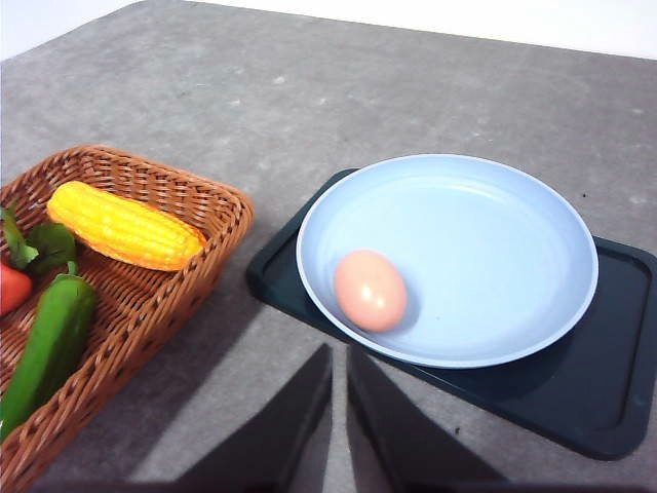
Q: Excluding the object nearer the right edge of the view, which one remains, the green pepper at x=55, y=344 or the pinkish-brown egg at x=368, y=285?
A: The green pepper.
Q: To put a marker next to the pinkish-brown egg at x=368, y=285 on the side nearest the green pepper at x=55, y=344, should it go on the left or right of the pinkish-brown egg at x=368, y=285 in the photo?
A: Left.
